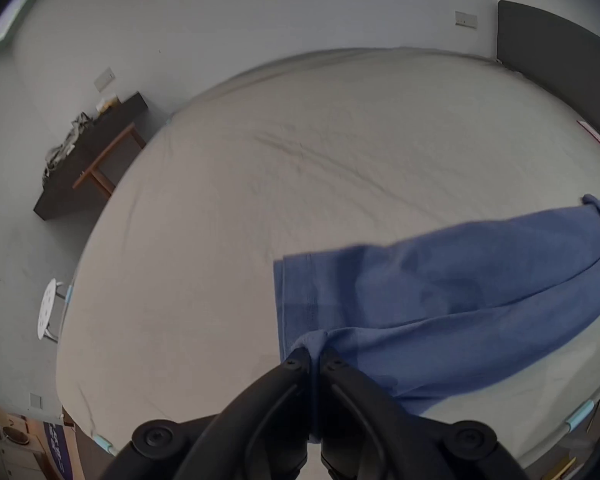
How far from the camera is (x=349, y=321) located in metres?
0.166

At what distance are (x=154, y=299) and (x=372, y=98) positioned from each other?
568 mm

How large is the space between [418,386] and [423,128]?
0.385 m

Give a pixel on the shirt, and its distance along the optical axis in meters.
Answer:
(465,301), 0.147 meters

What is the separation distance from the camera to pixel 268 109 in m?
0.501

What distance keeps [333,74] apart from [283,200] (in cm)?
60.2

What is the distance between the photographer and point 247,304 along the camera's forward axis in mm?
209

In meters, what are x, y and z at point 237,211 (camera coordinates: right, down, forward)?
(-0.087, -0.041, 0.294)

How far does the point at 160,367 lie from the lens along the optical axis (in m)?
0.190

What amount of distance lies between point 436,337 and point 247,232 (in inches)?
9.08

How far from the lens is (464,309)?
0.144 meters

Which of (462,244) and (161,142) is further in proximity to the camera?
(161,142)

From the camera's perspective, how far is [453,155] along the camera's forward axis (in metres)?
0.260

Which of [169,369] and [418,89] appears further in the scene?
[418,89]

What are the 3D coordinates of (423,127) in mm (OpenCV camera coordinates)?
(214, -206, 315)

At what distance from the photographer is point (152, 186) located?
0.445 meters

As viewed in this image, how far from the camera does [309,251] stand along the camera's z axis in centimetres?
22.6
